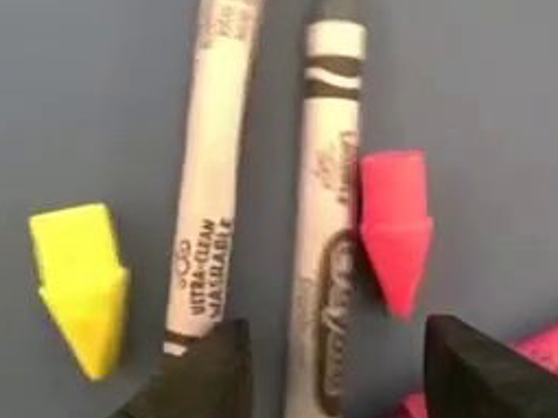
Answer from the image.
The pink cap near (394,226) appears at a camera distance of 106 mm.
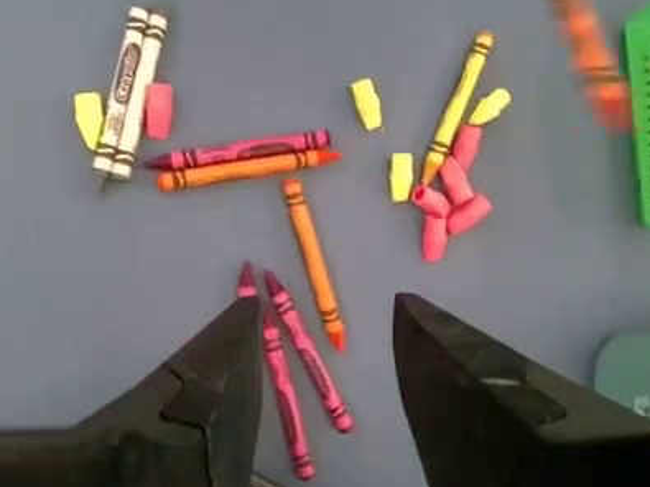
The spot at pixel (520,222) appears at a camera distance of 315 mm.
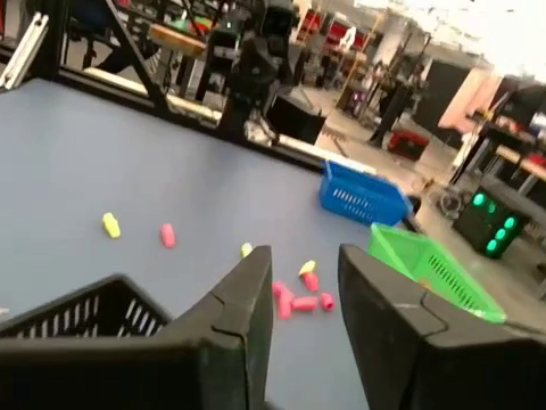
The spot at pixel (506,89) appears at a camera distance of 3470 mm.
